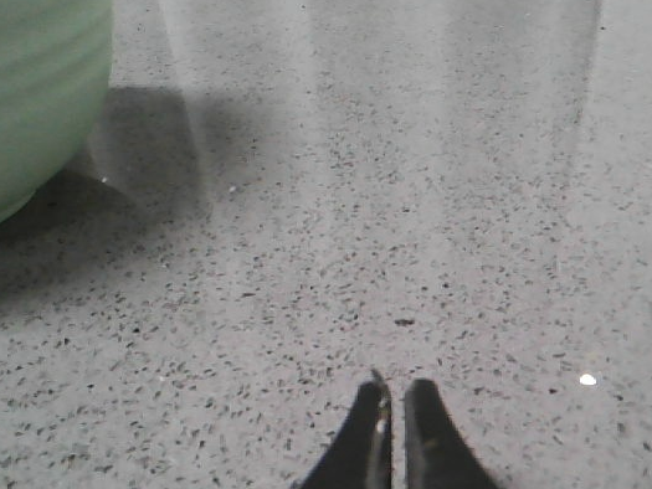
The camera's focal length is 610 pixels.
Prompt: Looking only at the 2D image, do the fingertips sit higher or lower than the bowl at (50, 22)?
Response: Lower.

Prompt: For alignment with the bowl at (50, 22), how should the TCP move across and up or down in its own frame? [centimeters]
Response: Left 10.4 cm / up 7.3 cm.

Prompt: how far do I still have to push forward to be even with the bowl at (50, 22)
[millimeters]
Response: 106 mm.

